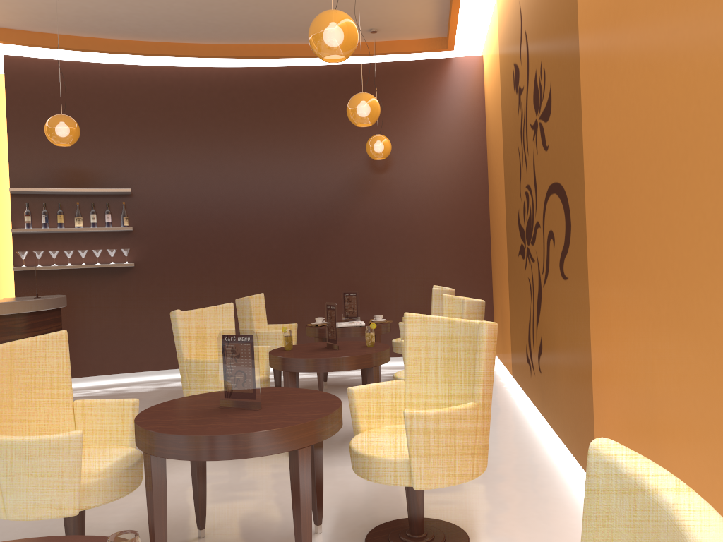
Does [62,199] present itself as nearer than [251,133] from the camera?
Yes

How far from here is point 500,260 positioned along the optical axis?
22.5ft

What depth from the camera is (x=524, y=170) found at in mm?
4963

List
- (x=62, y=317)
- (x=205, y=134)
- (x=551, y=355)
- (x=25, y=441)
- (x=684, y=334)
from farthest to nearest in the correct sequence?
(x=205, y=134) > (x=62, y=317) > (x=551, y=355) > (x=25, y=441) > (x=684, y=334)

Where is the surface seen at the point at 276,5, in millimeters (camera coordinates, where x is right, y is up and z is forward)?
(-881, 2752, 6483)

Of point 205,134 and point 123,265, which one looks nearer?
point 123,265

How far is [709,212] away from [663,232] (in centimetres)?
36

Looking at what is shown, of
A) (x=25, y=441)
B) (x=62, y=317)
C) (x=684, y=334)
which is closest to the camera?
(x=684, y=334)

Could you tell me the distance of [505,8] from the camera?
563cm

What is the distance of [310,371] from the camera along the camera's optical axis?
4.09 meters

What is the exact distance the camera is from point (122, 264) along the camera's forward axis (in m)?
7.25

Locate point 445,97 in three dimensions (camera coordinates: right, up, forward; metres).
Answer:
(1.04, 2.16, 7.78)

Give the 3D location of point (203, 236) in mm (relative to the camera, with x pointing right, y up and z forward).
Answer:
(-1947, 431, 7724)

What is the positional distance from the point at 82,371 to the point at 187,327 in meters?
3.34

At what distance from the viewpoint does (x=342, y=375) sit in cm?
731

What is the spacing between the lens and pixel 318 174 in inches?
309

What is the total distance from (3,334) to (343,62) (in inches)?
201

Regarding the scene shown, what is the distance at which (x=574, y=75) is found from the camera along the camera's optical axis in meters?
3.27

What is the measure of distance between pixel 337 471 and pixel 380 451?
129 cm

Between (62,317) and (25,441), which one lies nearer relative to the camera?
(25,441)

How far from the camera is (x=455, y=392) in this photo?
10.1 feet

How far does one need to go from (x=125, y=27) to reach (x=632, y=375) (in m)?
6.52

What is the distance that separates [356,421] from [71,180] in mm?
5705
